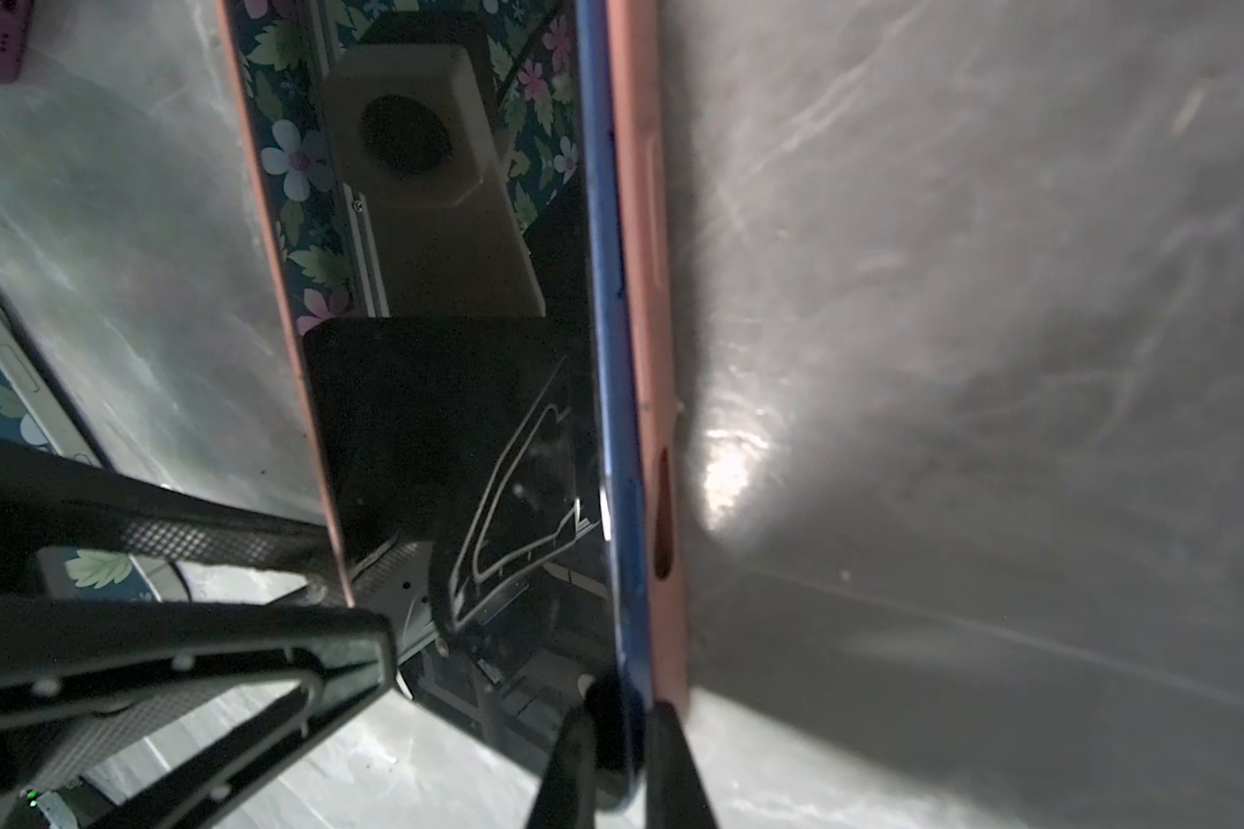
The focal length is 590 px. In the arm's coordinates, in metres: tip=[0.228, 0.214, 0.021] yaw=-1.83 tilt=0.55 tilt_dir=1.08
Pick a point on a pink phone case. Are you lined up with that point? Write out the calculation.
Pink phone case: at (654, 344)
Going straight down, the gripper lands at: (654, 662)
Offset right in the image ≈ 0.003 m
Offset up in the image ≈ 0.059 m
Image right, in the arm's axes = (cos(yaw), sin(yaw)) = (cos(-1.83), sin(-1.83)) = (-0.256, -0.967)
Image up, in the arm's axes = (-sin(yaw), cos(yaw)) = (0.967, -0.256)
Move = offset right × image right + offset up × image up = 0.003 × (-0.256, -0.967) + 0.059 × (0.967, -0.256) = (0.056, -0.018) m
Target = tip + move = (0.228, 0.214) + (0.056, -0.018) = (0.284, 0.196) m
Length of the move = √(0.056² + (-0.018)²) = 0.059 m
Lined up (within 0.02 m)? 0.059 ≥ 0.02, so no
